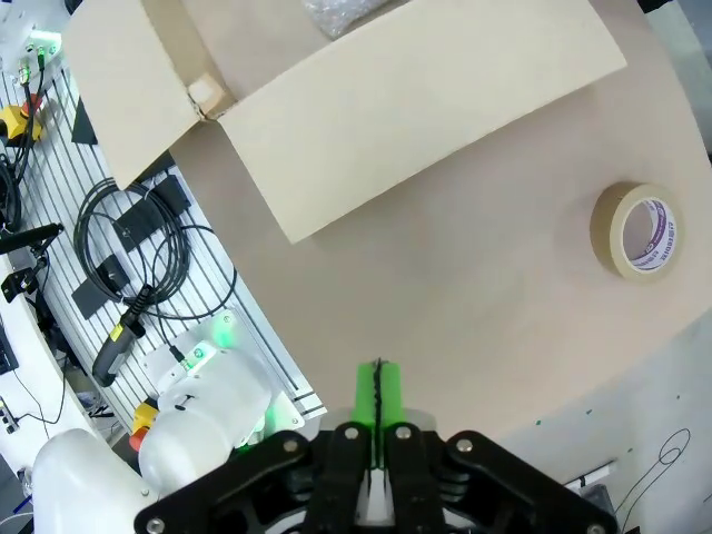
Point (248, 156) — depth?
Answer: 30.7 cm.
What's the range from the camera to point (237, 181)?
Answer: 42.2 cm.
From this vantage point, how far off is point (207, 21)?
Answer: 37.2 cm.
I'd like the distance from the camera to point (507, 129).
Answer: 38.1 cm.
Which is the closer of the two, point (517, 257) or point (562, 435)?
Answer: Point (517, 257).
Checking: how far is point (300, 81) from my camera right now?
Answer: 28.8 cm.
